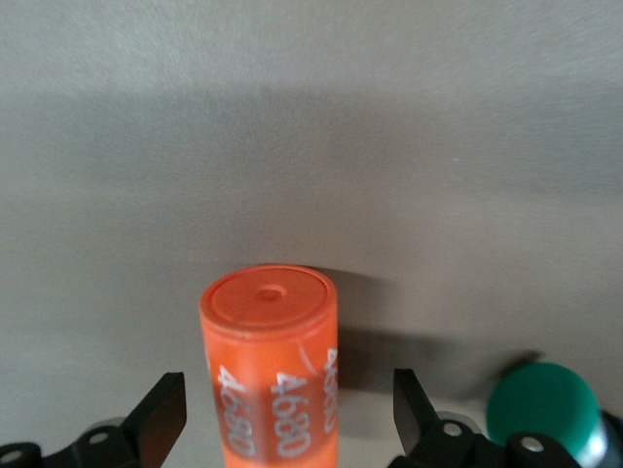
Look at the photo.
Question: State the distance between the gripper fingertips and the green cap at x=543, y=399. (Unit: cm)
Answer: About 9.6 centimetres.

